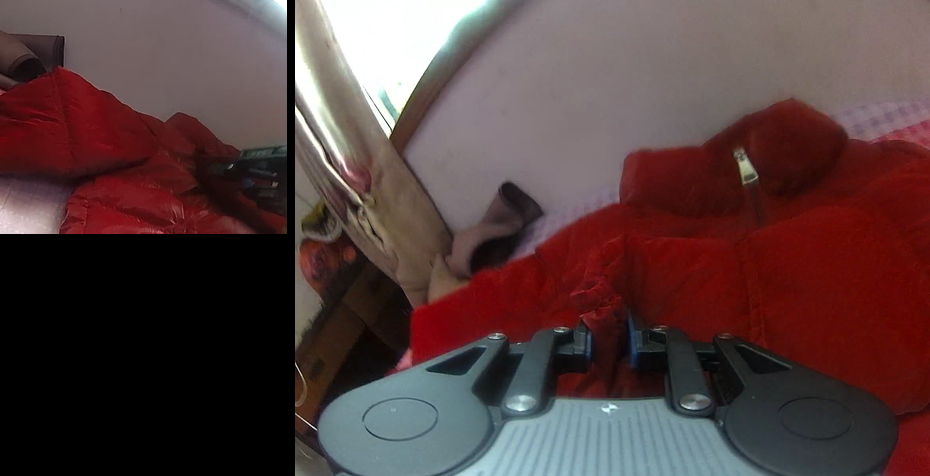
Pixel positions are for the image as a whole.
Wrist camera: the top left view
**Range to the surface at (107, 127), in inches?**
15.8 in

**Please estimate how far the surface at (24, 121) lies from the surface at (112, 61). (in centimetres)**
45.6 cm

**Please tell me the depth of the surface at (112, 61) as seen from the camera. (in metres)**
0.766 m

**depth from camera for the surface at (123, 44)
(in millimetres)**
757 mm

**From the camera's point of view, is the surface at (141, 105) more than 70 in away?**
Nope

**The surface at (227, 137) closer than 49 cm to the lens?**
Nope

